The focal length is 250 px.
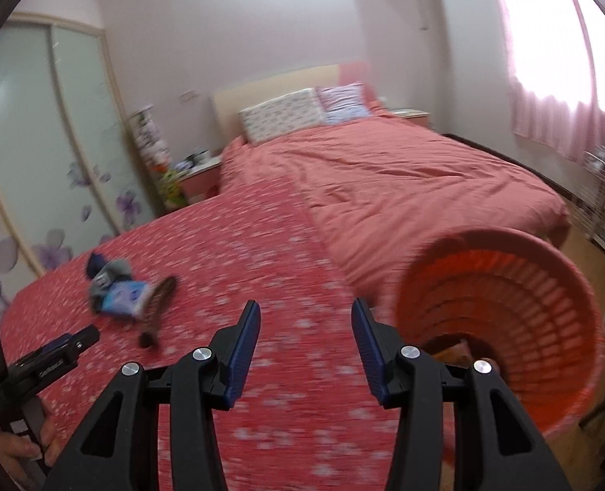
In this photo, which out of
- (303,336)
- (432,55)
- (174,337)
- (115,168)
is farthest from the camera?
(432,55)

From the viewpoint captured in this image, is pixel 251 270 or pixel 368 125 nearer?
pixel 251 270

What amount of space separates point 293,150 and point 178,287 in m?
1.417

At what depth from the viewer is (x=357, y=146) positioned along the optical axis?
1.401 m

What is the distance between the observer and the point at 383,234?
26.48 inches

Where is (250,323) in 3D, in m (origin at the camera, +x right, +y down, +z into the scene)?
(-0.022, 0.033, 0.100)

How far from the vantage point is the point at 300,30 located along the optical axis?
1.672 metres

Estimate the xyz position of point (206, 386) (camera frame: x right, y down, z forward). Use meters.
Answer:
(-0.030, 0.044, 0.066)

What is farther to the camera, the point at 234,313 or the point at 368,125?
the point at 368,125

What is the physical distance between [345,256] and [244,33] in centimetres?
222.9

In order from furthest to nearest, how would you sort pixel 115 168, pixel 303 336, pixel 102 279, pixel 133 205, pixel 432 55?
pixel 432 55
pixel 133 205
pixel 115 168
pixel 102 279
pixel 303 336

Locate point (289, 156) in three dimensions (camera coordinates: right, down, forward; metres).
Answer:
(-0.080, -0.551, 1.491)

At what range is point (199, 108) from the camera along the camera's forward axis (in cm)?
190.0

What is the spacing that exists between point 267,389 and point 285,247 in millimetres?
182

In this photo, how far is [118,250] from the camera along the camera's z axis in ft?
1.449

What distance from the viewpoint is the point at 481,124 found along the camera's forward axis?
6.483 ft

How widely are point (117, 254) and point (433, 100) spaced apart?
3.173m

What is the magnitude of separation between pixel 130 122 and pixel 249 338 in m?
2.521

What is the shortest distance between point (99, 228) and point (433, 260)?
1821 mm

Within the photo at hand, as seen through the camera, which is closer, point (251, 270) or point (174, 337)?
point (174, 337)

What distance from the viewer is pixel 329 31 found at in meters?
1.713

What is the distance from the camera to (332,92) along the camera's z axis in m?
1.932

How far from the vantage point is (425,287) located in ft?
0.980
